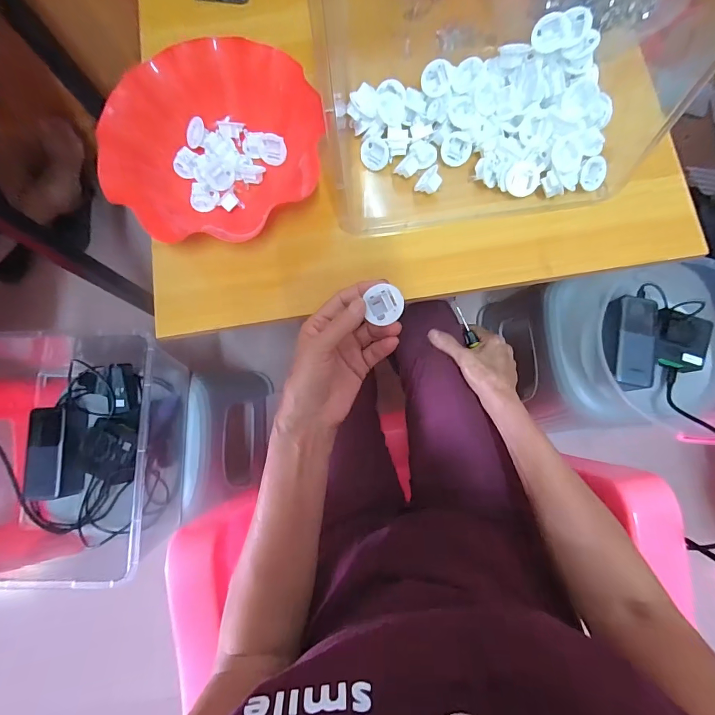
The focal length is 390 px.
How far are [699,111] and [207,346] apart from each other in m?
1.431

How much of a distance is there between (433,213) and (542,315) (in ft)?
1.036

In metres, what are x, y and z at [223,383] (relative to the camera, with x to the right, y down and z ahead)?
(-0.295, 0.057, 0.850)

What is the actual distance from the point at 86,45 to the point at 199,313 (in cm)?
77.0

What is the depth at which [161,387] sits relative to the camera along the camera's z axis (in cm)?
59.3

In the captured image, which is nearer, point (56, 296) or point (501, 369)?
point (501, 369)

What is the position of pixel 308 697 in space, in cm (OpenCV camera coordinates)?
(-2.4, 16.8, 19.2)

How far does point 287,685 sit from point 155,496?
456 mm

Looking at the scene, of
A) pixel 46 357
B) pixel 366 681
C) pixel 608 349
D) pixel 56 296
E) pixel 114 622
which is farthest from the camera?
pixel 114 622

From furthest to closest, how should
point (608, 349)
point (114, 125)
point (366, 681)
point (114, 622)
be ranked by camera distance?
1. point (114, 622)
2. point (608, 349)
3. point (114, 125)
4. point (366, 681)

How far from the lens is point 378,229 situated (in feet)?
1.438

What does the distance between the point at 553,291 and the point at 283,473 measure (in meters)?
0.514

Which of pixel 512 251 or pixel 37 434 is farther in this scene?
pixel 37 434

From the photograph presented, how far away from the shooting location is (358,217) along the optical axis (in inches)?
17.25

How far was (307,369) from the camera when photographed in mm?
302

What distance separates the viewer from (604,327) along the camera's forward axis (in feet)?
1.844

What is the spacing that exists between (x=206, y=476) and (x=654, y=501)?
1.924 ft

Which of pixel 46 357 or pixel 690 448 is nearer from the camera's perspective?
pixel 46 357

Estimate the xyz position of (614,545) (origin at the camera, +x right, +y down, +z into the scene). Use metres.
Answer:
(0.211, 0.154, 0.317)

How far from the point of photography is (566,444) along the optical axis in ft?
2.984

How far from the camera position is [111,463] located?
56.2cm

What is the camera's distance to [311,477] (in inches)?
12.63

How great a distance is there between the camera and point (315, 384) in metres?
0.305
